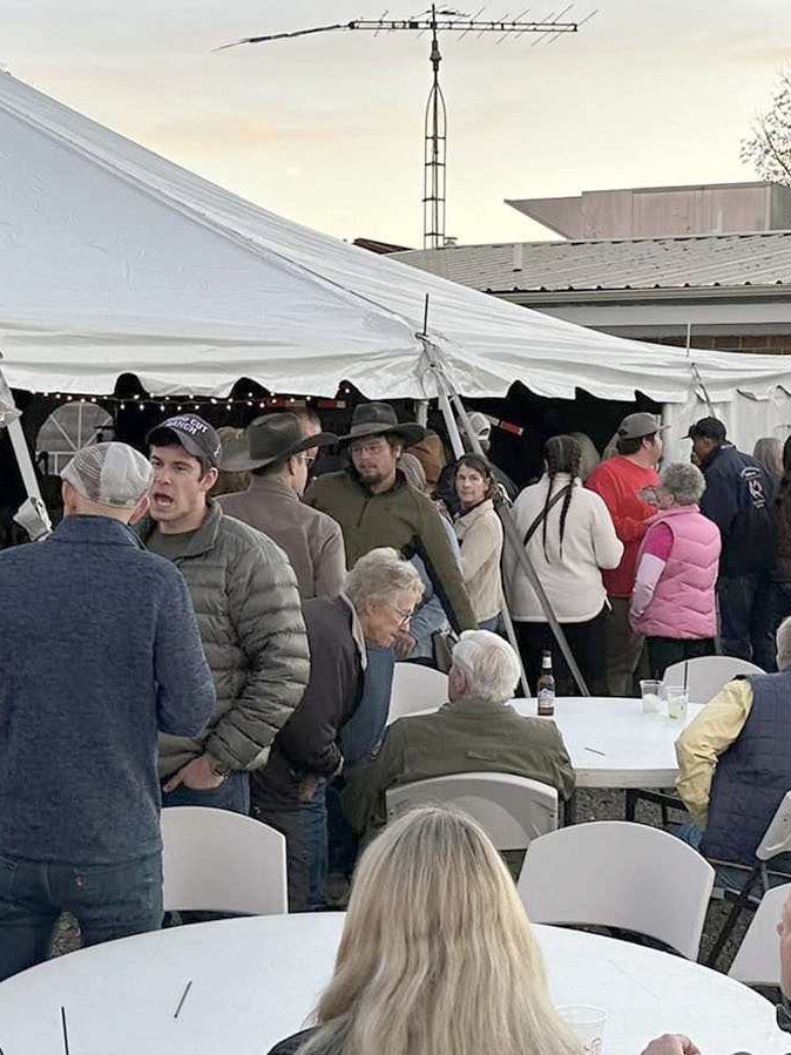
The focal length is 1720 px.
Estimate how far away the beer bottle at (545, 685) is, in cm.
612.9
